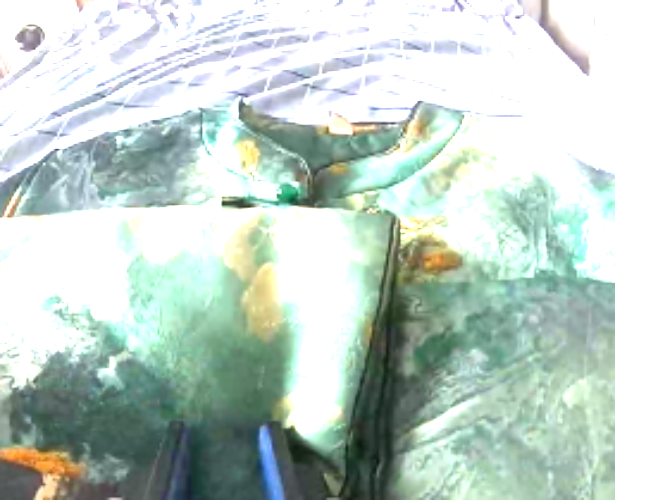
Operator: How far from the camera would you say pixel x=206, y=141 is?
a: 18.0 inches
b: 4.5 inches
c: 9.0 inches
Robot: c: 9.0 inches
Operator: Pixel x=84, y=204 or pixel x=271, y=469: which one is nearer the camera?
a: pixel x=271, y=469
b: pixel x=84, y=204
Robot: a: pixel x=271, y=469
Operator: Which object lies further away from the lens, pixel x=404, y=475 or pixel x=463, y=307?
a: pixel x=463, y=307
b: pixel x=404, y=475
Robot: a: pixel x=463, y=307
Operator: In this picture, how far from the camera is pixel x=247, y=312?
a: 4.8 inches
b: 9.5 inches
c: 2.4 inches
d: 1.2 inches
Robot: a: 4.8 inches
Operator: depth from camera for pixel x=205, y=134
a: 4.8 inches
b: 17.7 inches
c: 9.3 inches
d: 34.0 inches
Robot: c: 9.3 inches
